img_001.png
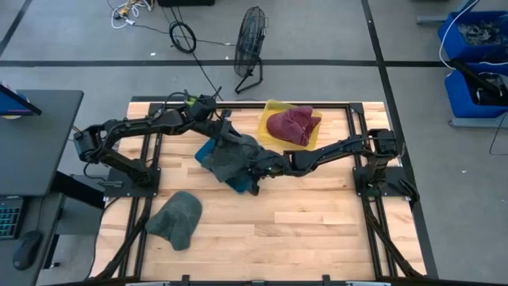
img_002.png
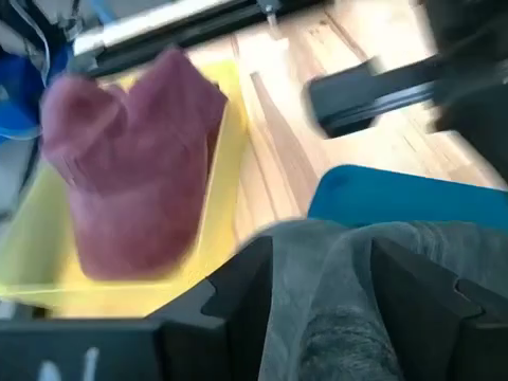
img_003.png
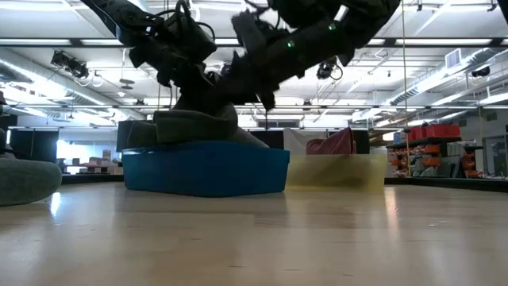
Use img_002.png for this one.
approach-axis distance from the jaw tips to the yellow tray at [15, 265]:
14.9 cm
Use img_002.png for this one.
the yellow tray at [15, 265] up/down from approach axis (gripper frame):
9.8 cm down
